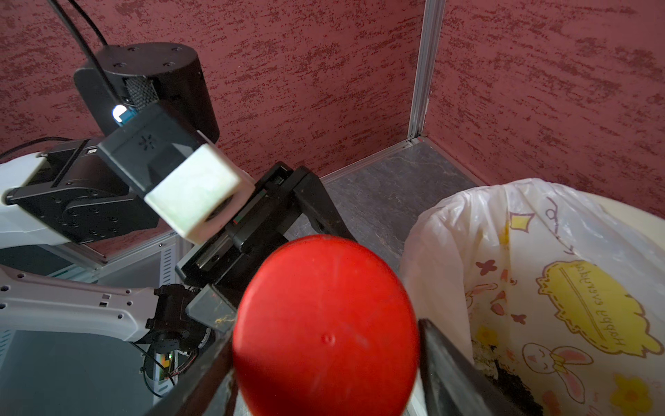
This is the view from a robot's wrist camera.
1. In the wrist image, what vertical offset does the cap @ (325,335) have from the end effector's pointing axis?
0.018 m up
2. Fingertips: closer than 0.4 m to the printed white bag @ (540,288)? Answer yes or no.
yes
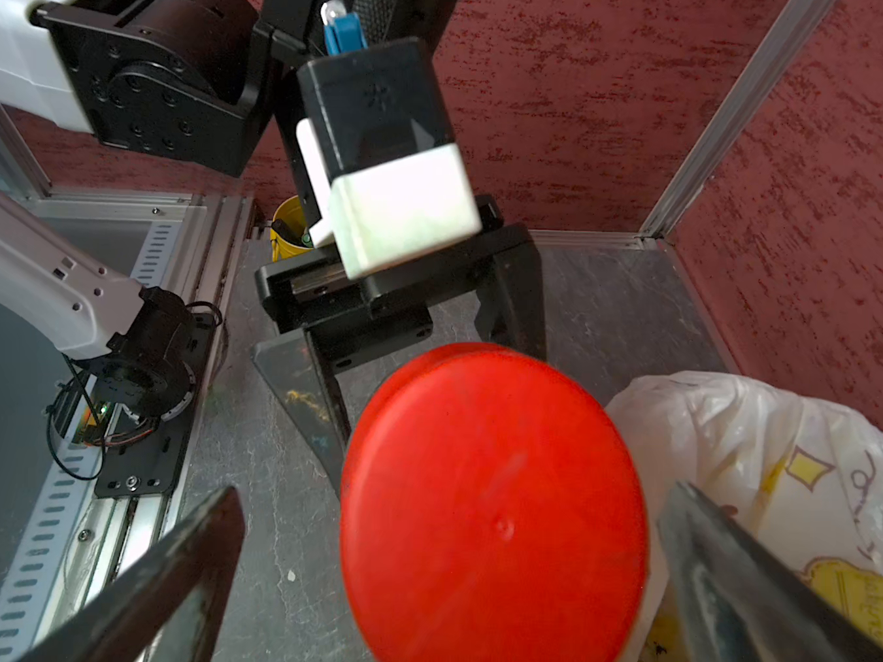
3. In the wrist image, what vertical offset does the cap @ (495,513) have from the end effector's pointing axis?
0.012 m up
